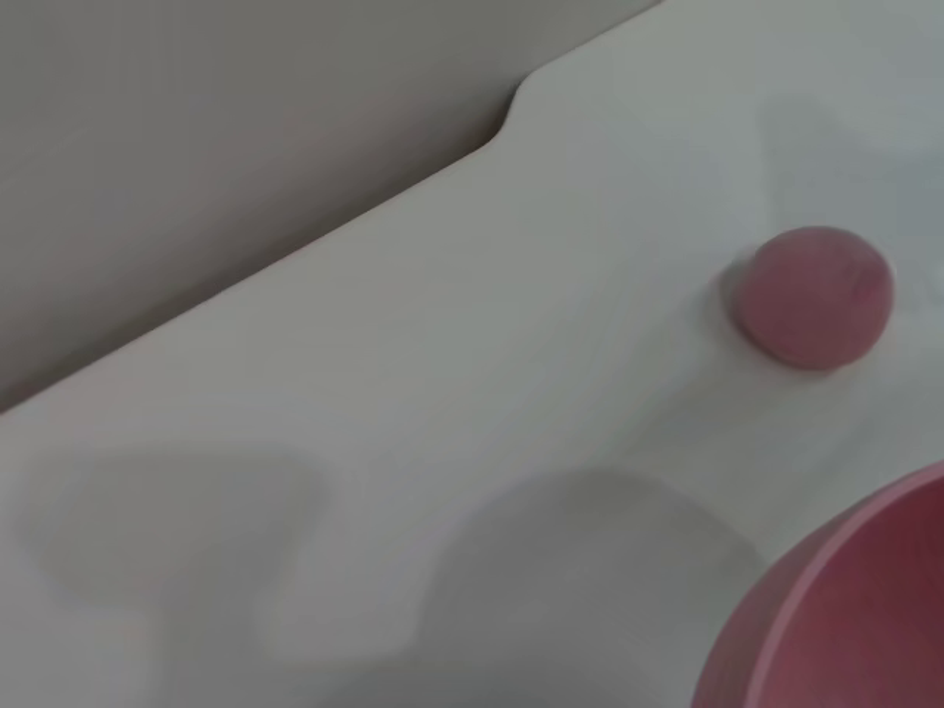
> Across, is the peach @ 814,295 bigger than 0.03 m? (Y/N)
Y
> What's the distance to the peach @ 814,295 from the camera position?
38.2 cm
